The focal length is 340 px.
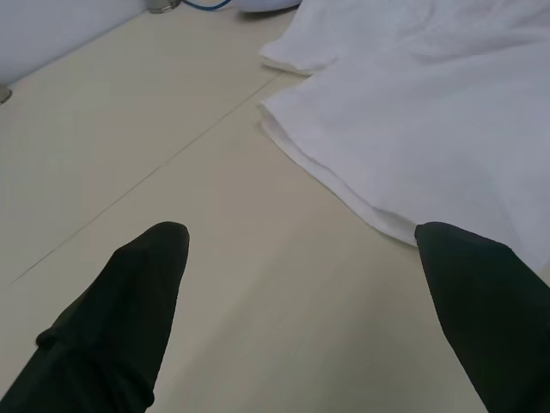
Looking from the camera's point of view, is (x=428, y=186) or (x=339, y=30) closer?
(x=428, y=186)

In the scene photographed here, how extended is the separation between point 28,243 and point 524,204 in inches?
14.21

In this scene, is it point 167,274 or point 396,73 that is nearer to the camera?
point 167,274

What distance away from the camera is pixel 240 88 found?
1.170 ft

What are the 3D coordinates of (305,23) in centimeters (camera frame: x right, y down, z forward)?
(3.7, -22.4, 40.9)

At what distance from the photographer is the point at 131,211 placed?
10.86 inches

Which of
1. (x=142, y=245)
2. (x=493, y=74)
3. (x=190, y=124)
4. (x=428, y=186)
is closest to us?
(x=142, y=245)

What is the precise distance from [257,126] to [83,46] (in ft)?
1.360

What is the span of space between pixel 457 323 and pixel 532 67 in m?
0.290

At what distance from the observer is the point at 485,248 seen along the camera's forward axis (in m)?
0.076

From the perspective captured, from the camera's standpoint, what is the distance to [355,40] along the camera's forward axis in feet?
1.180

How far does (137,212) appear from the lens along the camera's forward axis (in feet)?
0.899

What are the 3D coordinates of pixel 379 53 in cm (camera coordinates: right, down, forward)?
(10.4, -15.3, 33.4)

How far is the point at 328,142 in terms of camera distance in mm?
274

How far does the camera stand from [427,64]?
0.306 metres

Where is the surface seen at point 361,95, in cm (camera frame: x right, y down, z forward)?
(7.7, -10.0, 30.1)

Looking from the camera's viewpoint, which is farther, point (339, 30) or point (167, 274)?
point (339, 30)

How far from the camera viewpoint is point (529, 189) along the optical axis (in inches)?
8.00

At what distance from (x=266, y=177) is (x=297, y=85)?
0.393 feet

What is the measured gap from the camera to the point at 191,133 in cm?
32.4

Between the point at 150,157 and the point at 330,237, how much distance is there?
0.624ft

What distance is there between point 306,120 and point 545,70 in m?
0.193

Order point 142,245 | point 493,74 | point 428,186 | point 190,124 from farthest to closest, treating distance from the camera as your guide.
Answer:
1. point 190,124
2. point 493,74
3. point 428,186
4. point 142,245
